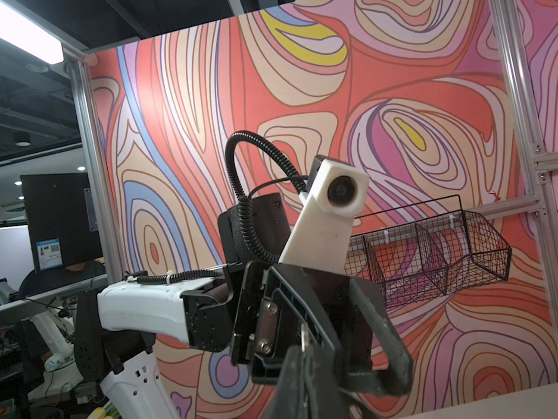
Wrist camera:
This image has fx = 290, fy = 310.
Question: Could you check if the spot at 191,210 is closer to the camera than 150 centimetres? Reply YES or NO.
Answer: YES

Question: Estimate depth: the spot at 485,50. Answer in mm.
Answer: 646 millimetres

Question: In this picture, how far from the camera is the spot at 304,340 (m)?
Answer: 0.169 metres

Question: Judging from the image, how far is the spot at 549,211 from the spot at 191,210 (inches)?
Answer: 33.4 inches

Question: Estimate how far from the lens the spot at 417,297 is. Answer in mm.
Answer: 677 millimetres

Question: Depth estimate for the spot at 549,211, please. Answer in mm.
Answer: 619 millimetres

